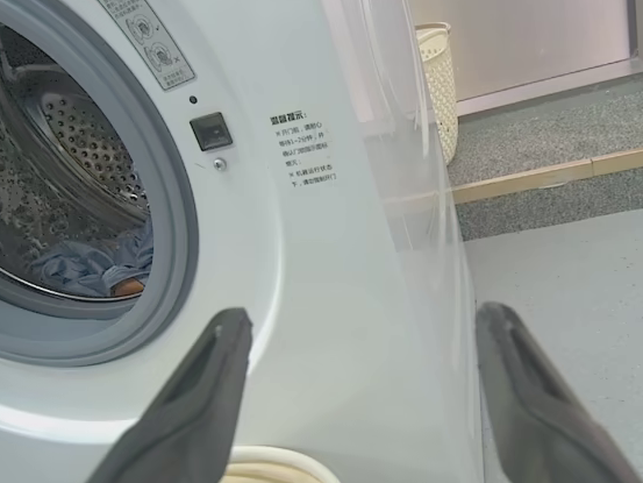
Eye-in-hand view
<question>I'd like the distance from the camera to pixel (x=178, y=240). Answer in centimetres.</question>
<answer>42.4 centimeters</answer>
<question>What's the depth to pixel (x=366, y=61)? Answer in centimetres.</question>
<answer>38.4 centimeters</answer>
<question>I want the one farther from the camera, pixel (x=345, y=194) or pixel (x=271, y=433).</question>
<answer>pixel (x=271, y=433)</answer>
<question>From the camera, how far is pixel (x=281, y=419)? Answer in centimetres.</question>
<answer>48.4 centimeters</answer>
